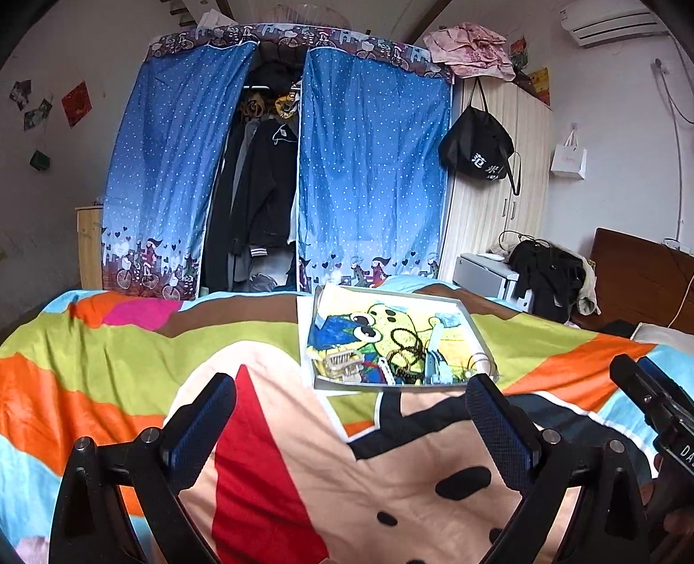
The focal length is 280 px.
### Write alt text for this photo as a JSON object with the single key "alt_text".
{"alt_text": "Black gripper jaws in front of a brightly coloured bed with a shallow tray of small items on it, and blue curtains hanging over a clothes rack behind."}

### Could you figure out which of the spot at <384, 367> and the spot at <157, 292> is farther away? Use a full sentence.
Seen from the camera, of the spot at <384, 367> and the spot at <157, 292> the further one is the spot at <157, 292>.

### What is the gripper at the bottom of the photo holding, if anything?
Nothing, its jaws are empty

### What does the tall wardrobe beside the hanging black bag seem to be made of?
It seems to be made of pale wood or a wood-look board.

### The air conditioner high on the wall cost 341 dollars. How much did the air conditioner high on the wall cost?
The air conditioner cost 341 dollars.

